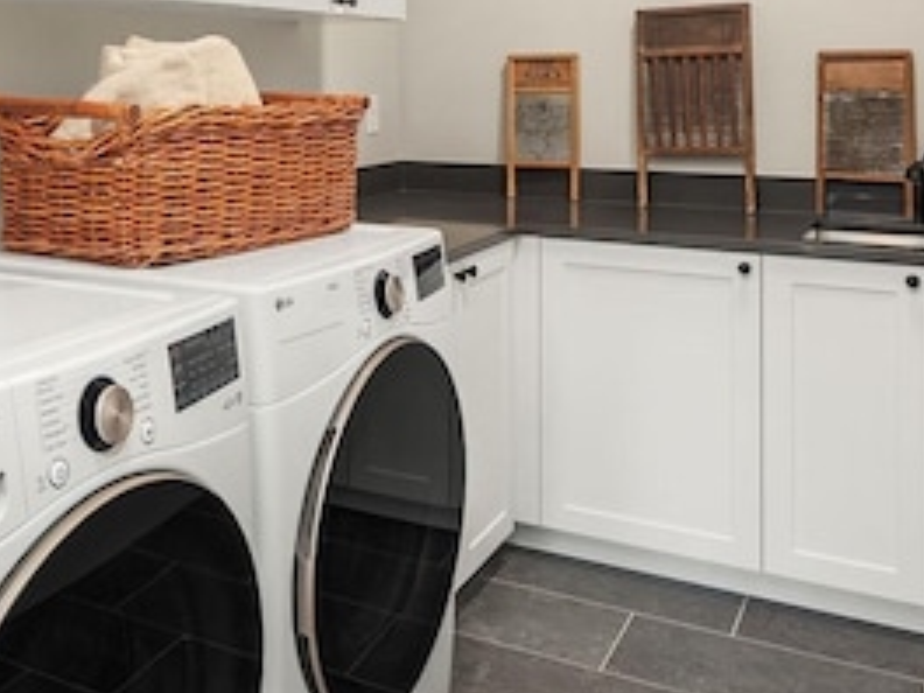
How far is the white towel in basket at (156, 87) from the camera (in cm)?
187.1
